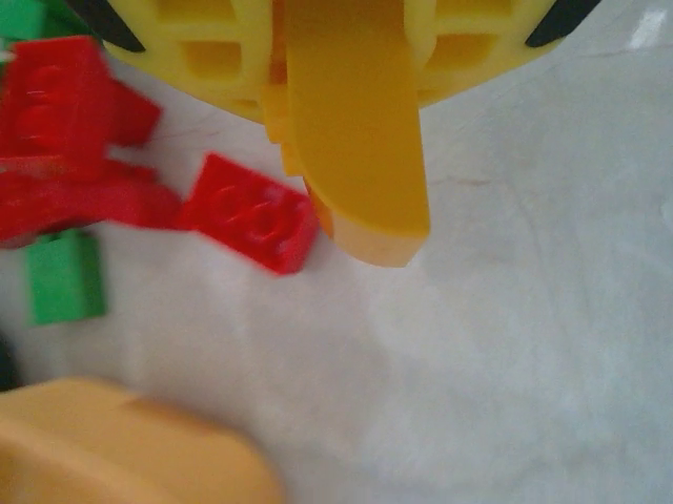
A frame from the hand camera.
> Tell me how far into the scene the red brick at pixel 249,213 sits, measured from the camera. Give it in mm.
156 mm.
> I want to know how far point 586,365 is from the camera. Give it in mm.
143 mm.
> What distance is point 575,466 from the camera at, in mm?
144 mm.
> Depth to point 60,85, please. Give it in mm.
146 mm.
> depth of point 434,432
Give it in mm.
157 mm.
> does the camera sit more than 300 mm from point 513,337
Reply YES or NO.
NO.
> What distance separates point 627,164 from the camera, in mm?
139 mm.
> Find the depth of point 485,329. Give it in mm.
152 mm.
